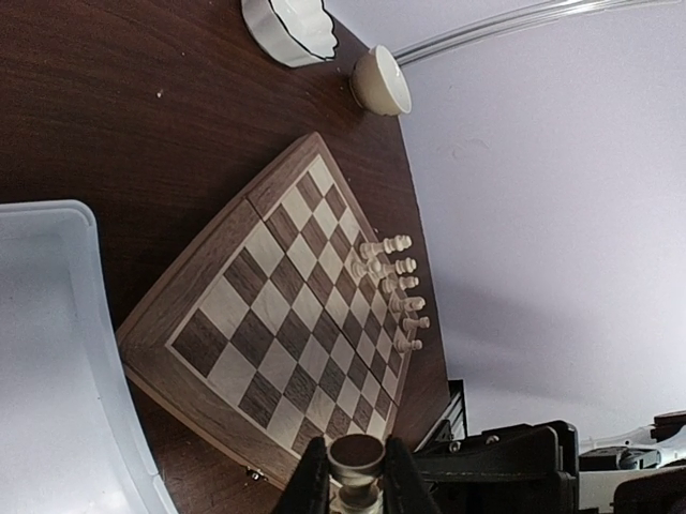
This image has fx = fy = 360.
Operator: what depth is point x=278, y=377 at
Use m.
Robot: 0.25 meters
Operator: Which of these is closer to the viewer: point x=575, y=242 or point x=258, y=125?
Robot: Point x=258, y=125
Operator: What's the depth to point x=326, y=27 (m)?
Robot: 0.39 meters
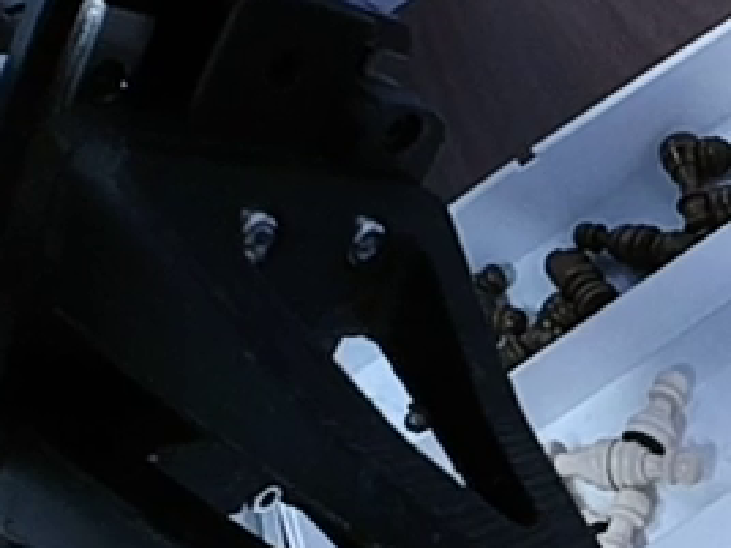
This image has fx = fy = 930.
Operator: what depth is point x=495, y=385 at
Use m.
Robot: 0.12 meters
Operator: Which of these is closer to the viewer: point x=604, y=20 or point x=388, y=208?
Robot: Point x=388, y=208
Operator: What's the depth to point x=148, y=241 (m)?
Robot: 0.11 meters
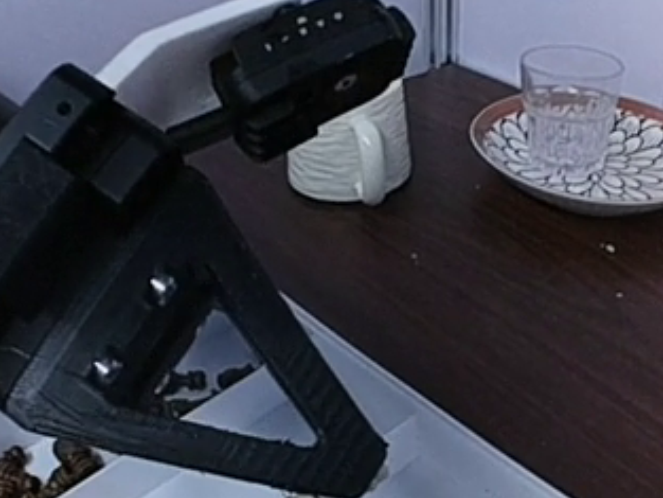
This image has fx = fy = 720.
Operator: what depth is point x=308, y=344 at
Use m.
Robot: 0.16 meters
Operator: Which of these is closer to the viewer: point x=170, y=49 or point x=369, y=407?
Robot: Point x=170, y=49
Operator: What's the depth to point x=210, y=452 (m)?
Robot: 0.15 meters
